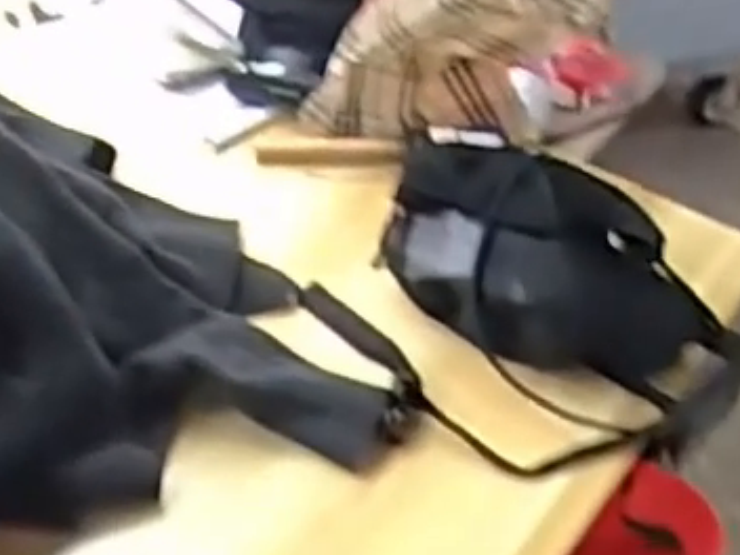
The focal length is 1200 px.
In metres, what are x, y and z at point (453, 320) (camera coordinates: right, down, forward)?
(0.063, 0.033, 0.920)

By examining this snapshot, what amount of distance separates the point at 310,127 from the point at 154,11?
234 millimetres

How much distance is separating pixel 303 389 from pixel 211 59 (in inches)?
17.63

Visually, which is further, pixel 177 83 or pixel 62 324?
pixel 177 83

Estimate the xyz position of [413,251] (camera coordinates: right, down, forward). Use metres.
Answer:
(0.034, -0.021, 0.954)

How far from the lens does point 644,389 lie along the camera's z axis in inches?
36.77

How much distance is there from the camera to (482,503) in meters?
0.84

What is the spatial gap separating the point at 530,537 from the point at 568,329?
0.590ft

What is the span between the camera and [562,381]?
922 millimetres

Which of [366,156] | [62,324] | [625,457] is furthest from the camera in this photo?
[366,156]

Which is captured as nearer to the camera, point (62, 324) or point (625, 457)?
point (62, 324)

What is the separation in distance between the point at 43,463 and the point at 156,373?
0.11 meters

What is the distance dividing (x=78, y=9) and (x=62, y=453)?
604mm

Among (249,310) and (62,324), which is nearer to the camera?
(62,324)

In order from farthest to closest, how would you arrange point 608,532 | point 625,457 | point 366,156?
1. point 366,156
2. point 608,532
3. point 625,457

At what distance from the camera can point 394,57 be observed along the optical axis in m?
1.10

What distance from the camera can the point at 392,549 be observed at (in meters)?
0.80

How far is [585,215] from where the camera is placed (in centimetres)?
92.2

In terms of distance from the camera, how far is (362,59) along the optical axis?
1.09 m

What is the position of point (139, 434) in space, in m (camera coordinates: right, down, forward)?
(-0.163, 0.111, 0.843)

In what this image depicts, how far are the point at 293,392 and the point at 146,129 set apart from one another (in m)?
0.38

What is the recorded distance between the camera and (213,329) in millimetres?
896

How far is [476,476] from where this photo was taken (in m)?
0.86
